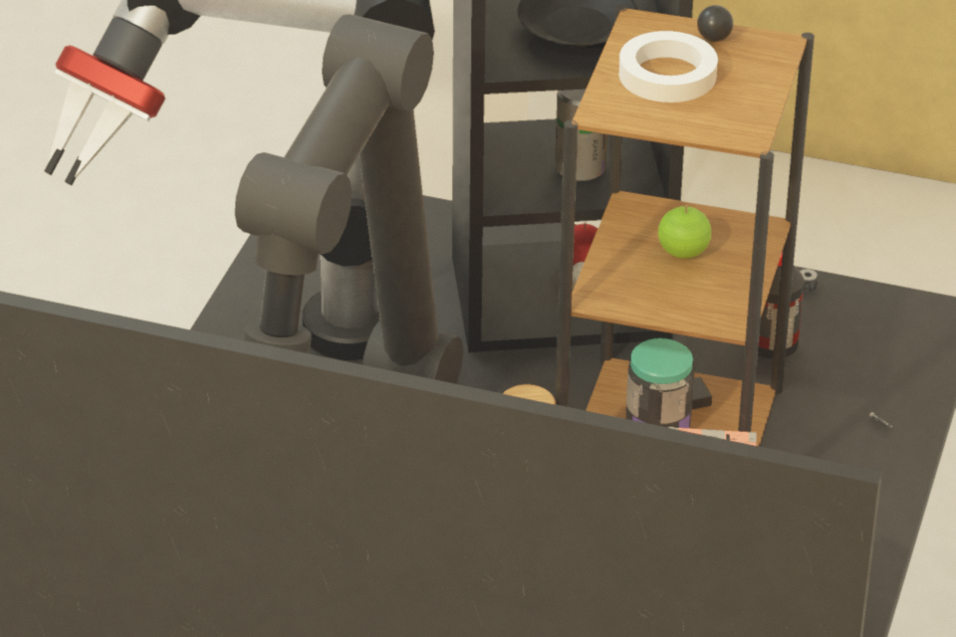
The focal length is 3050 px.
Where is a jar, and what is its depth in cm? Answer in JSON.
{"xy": [660, 384], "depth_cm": 375.0}
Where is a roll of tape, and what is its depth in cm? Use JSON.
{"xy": [667, 84], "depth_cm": 345.1}
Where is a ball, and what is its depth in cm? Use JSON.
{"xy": [715, 23], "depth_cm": 353.7}
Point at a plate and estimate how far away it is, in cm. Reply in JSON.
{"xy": [571, 20], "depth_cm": 381.5}
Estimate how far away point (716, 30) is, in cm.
353.9
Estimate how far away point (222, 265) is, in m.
5.525
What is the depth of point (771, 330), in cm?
393.2
